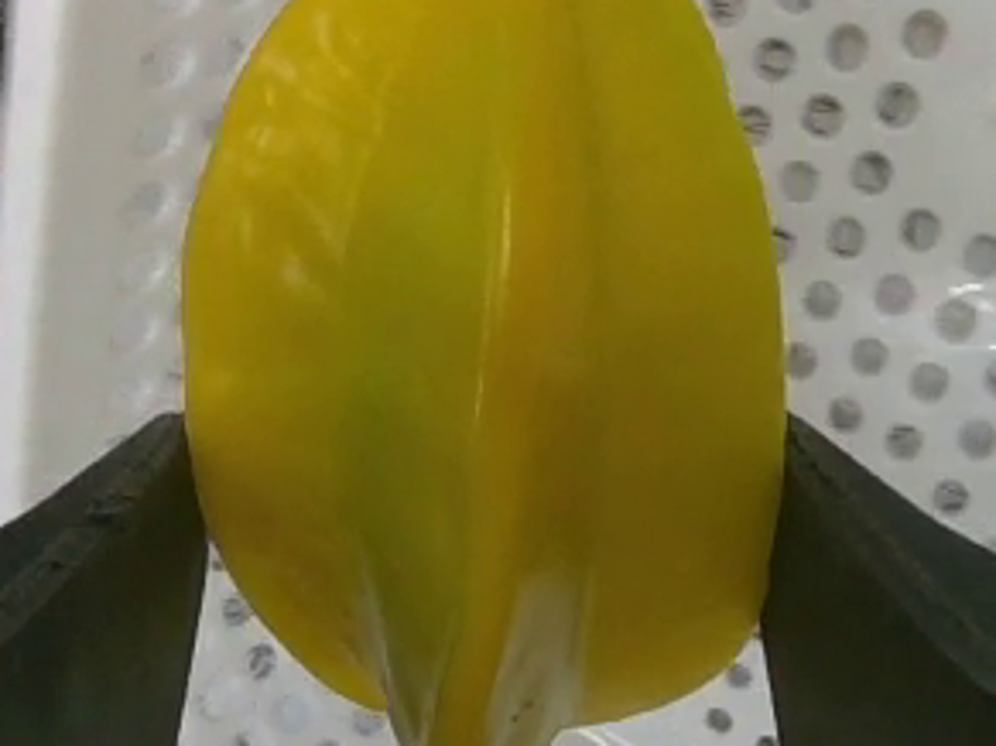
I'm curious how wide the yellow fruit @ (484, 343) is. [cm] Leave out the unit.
5.9
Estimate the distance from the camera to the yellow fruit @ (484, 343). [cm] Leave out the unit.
10.1
